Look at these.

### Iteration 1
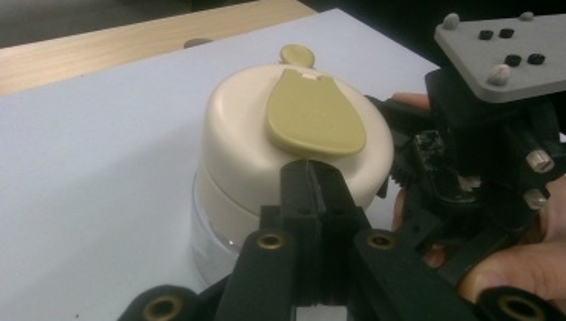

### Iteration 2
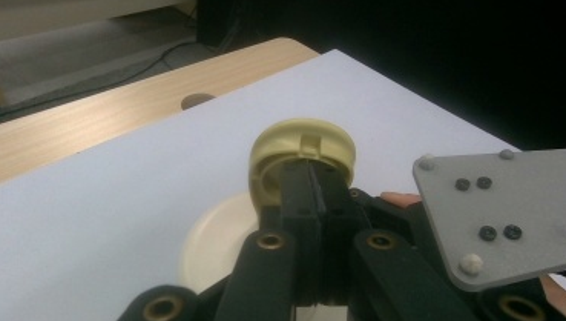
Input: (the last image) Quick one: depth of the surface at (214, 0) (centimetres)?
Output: Approx. 143.7 cm
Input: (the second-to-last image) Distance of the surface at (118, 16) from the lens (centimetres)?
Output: Approx. 160.9 cm
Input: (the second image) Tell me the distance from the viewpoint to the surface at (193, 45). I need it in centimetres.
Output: Approx. 176.5 cm
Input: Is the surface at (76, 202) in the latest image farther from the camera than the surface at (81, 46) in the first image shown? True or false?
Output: False
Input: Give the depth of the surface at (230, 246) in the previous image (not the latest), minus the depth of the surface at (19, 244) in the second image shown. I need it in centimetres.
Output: -9.6 cm
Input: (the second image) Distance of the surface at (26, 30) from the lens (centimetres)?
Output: Approx. 116.6 cm
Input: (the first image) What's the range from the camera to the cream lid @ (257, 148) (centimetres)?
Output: Approx. 11.2 cm
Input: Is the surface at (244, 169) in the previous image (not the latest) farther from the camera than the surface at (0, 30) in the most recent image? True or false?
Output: False
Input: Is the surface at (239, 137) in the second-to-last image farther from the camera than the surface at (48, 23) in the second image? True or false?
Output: False
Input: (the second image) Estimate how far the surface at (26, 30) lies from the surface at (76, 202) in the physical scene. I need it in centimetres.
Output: Approx. 128.0 cm
